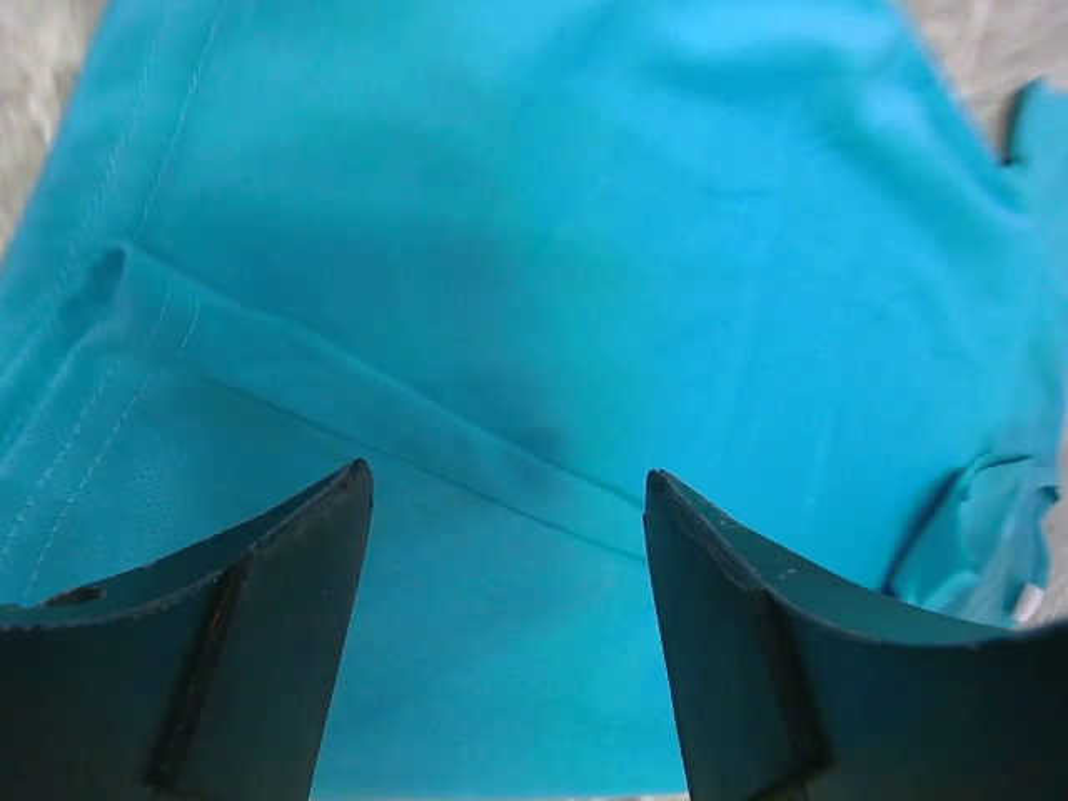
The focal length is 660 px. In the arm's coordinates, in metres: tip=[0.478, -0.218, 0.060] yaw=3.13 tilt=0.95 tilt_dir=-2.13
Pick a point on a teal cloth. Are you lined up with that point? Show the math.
Teal cloth: pixel (521, 254)
Where the gripper would land, going straight down: (422, 452)
Error right in the image: about 0.030 m
Error up in the image: about 0.056 m
Image right, in the arm's axes = (cos(yaw), sin(yaw)) = (cos(3.13), sin(3.13)) = (-1.000, 0.012)
Image up, in the arm's axes = (-sin(yaw), cos(yaw)) = (-0.012, -1.000)
Move = error right * image right + error up * image up = 0.030 * (-1.000, 0.012) + 0.056 * (-0.012, -1.000) = (-0.031, -0.056) m
Goal = tip + move = (0.478, -0.218) + (-0.031, -0.056) = (0.447, -0.274) m
Length of the move = sqrt((-0.031)^2 + (-0.056)^2) = 0.064 m
Lined up (within 0.02 m)? 0.064 >= 0.02, so no
